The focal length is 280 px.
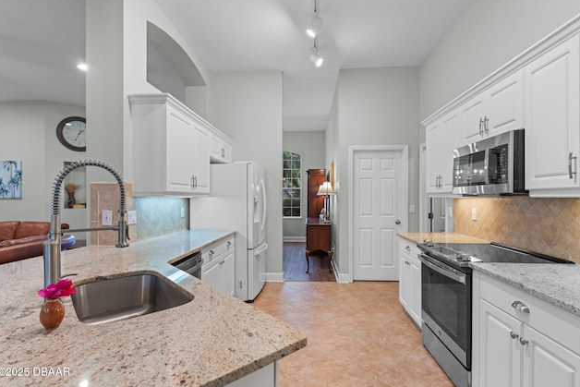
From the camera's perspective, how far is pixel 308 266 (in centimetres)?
502

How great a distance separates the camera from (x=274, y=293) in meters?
3.86

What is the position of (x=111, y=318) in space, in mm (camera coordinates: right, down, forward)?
(-868, 605, 1360)

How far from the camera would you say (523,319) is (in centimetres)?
135

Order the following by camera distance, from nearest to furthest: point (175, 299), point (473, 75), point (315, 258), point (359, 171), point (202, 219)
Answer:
point (175, 299) → point (473, 75) → point (202, 219) → point (359, 171) → point (315, 258)

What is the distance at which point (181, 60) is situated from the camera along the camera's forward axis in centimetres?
369

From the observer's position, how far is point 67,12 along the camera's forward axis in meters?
3.01

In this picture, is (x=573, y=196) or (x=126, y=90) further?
(x=126, y=90)

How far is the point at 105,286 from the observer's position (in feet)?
4.64

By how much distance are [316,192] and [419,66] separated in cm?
400

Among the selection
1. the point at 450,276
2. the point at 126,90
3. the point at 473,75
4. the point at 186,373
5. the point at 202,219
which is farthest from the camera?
the point at 202,219

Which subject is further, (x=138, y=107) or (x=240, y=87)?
(x=240, y=87)

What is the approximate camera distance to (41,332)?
0.84m

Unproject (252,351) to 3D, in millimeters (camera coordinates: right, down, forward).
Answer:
(-98, 413, 731)

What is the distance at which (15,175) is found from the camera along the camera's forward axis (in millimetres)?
5678

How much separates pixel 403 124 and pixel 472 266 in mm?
3008

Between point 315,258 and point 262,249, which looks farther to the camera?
point 315,258

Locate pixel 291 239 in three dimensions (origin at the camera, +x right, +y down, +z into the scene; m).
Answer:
(0.04, 1.38, 8.33)

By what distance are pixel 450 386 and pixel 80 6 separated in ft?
15.6

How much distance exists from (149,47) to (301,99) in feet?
10.0

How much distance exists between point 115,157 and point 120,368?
2183mm

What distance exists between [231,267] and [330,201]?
143 inches

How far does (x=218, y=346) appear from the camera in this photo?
753mm
